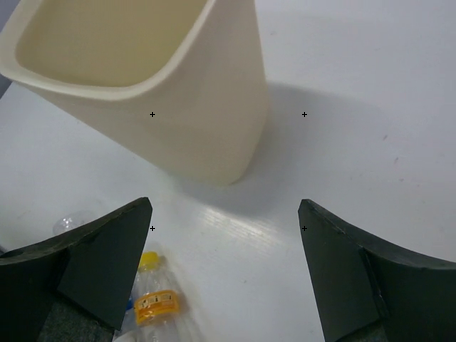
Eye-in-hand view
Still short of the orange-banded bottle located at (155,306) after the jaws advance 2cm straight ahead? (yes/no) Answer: No
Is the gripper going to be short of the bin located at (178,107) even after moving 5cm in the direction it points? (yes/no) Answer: Yes
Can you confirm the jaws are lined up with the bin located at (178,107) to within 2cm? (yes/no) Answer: No
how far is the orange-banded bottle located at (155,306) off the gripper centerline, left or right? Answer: Left 9.3cm
